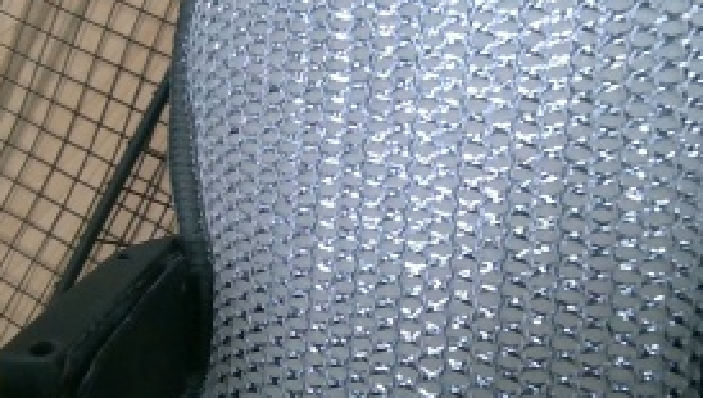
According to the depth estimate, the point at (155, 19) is 244 mm from the camera.
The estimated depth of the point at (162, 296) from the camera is 78 mm.
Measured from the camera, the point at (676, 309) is 72 mm away.
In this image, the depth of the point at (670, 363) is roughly 72 mm.
